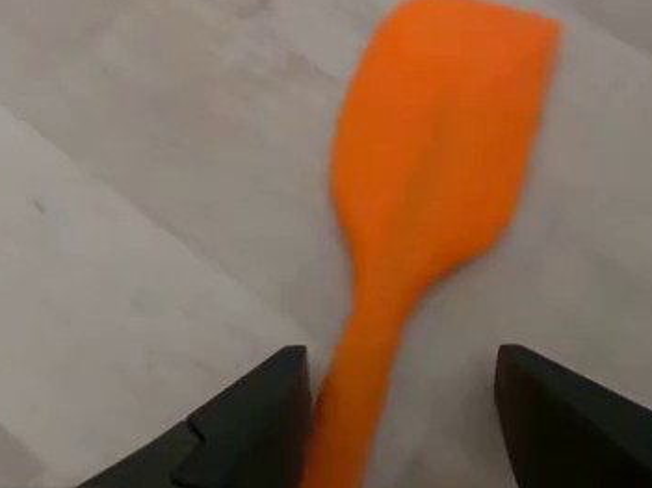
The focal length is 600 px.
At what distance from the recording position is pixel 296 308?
11.2 cm

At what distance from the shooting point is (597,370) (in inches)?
4.26

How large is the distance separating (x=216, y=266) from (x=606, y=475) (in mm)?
75

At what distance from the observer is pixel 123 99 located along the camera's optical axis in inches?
4.96

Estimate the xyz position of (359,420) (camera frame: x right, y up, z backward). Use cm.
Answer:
(0.6, -3.1, -10.5)

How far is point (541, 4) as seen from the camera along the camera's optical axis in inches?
5.26

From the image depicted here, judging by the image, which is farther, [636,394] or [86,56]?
[86,56]

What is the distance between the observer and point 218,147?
0.402 ft

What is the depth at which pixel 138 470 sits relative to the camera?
0.061m

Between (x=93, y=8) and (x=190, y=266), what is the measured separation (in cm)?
6.4

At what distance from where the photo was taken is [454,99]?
0.398 feet

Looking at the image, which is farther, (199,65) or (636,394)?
(199,65)

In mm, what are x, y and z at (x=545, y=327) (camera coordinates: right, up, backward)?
(41, -16, -111)

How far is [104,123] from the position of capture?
12.4 cm

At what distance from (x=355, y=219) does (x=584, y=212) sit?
0.151 feet

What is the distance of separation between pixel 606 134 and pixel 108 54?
0.106 m

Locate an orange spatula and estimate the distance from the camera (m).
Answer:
(441, 115), 0.120 m
